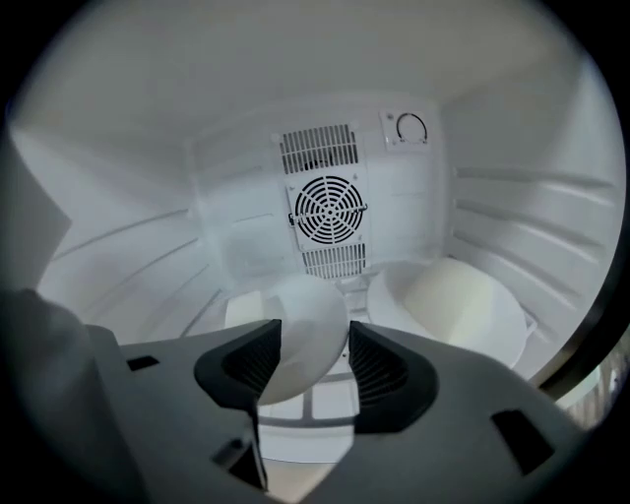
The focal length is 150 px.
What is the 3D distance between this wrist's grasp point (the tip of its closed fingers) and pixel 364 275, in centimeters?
12.2

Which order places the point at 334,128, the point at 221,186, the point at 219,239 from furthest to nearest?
the point at 219,239 > the point at 221,186 > the point at 334,128

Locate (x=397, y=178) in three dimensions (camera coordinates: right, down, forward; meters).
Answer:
(0.098, -0.087, 0.154)

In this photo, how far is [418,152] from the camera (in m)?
0.140

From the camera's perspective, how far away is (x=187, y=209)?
148 millimetres

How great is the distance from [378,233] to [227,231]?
0.196 m

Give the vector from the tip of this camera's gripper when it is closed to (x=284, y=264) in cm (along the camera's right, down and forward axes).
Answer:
(-3.3, -3.5, 9.1)

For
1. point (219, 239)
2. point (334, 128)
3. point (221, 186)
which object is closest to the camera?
point (334, 128)

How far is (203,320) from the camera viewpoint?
146 mm

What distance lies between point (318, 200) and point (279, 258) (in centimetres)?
9.0

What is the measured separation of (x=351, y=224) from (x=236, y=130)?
0.586 ft

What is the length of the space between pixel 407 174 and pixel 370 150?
5.4cm

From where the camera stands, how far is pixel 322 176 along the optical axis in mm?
156

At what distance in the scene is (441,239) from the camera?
180mm

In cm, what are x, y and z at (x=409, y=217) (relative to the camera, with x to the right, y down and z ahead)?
(12.3, -4.4, 17.0)

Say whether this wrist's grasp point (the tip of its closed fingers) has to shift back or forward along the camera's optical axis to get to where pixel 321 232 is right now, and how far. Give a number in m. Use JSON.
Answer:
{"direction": "forward", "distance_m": 0.073}

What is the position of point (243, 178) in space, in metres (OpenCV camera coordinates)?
(-0.085, -0.087, 0.159)

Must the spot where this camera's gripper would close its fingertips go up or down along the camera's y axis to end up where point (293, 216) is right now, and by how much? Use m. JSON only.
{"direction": "up", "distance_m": 0.095}

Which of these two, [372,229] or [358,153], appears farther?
[372,229]

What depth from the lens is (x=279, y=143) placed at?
144 millimetres

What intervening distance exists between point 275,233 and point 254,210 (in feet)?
0.128

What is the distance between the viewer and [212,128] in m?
0.119

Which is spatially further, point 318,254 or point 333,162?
point 318,254

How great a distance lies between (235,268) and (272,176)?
5.30 inches

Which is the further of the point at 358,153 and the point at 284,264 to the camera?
the point at 284,264

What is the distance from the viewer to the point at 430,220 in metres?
0.171

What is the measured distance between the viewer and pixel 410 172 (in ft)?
0.494
